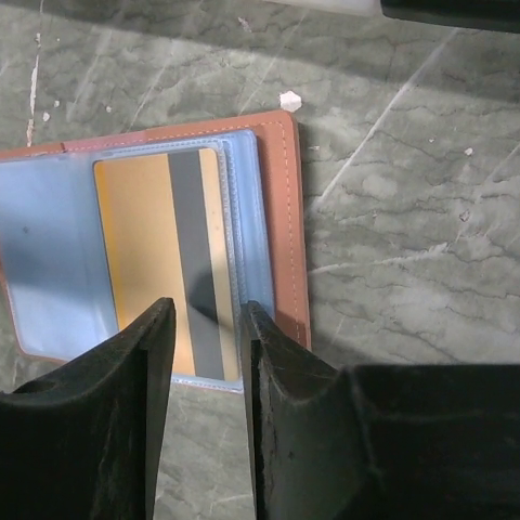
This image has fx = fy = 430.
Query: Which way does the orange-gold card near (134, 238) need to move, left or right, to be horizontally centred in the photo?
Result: Right.
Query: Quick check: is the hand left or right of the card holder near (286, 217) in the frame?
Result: Left.
